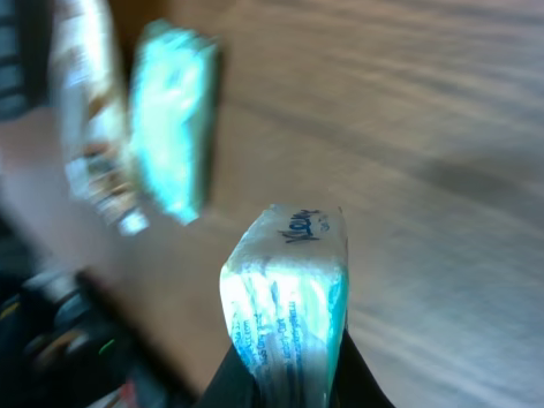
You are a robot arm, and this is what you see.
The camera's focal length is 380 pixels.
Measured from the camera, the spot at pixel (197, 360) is 35.9 cm away.
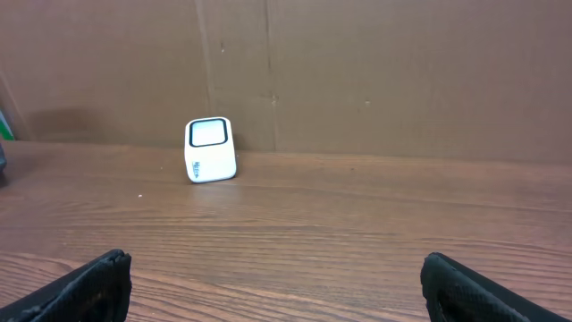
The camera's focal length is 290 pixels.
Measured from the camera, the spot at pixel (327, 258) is 34.9 cm away.
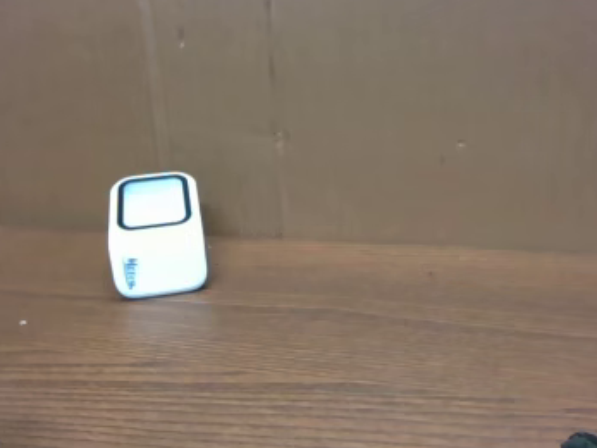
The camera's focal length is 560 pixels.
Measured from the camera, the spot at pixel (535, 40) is 52.5 cm away.
